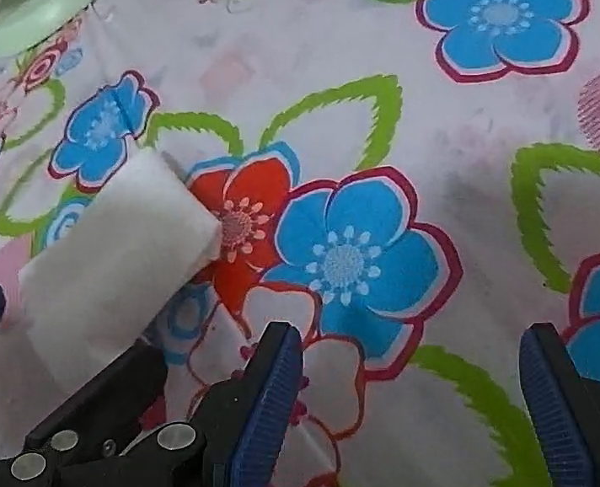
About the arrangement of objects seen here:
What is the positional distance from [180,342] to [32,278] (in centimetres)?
7.7

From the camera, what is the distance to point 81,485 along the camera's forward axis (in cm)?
7.7

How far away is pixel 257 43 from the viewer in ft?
0.86

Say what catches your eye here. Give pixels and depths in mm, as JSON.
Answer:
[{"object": "cloth", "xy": [119, 252], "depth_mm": 189}]

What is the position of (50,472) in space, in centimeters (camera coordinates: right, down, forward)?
(-4.4, 3.8, 7.5)

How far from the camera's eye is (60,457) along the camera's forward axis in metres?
0.10

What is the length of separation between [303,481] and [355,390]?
1.32 inches

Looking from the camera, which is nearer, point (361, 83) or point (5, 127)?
point (361, 83)

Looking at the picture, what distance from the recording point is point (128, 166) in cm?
21.8

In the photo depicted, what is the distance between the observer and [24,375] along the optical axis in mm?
209

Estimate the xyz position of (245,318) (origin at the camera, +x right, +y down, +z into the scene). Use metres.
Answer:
(-0.020, 0.027, 0.183)

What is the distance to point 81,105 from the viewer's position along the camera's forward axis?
294mm

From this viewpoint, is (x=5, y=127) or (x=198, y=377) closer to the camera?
(x=198, y=377)

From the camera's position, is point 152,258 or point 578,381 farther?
point 152,258

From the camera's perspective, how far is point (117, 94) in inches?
11.20

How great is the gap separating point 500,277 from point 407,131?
0.07 metres

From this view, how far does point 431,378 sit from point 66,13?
396 millimetres

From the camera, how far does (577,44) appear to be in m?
0.19
